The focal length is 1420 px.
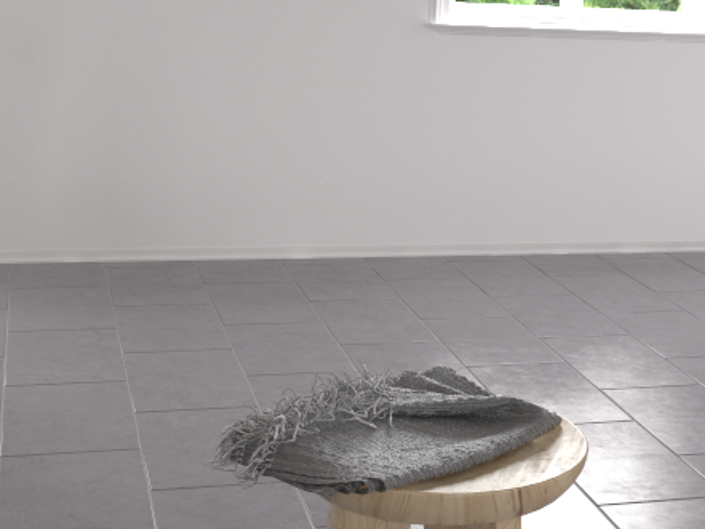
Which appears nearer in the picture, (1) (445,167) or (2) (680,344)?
(2) (680,344)

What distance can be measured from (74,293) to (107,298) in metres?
0.12

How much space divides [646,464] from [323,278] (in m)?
1.88

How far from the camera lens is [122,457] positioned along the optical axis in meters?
3.23

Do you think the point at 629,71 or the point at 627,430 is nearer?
the point at 627,430

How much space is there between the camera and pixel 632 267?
5.21 m

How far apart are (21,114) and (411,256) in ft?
4.76

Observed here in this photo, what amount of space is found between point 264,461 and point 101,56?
10.5 feet

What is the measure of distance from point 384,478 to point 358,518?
208mm

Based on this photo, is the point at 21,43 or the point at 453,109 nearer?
the point at 21,43

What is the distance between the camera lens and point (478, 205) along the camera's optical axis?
209 inches

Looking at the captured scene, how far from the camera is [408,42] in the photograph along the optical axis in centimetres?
510

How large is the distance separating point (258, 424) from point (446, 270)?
311 centimetres

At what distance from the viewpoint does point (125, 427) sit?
11.2 feet

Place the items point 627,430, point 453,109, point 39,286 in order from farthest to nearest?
point 453,109 > point 39,286 > point 627,430

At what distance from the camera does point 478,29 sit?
5113 mm

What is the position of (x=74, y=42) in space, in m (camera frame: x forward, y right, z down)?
(4.88, -0.92, -0.74)

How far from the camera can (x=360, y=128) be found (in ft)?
16.9

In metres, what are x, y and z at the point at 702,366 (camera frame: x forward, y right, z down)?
(4.00, 1.01, 0.29)

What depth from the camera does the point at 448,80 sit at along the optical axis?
5.16 meters

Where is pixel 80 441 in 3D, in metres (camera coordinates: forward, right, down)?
(3.32, -0.61, 0.41)

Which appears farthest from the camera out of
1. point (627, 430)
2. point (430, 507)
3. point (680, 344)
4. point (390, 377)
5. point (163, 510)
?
point (680, 344)

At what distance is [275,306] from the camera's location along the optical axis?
453 cm
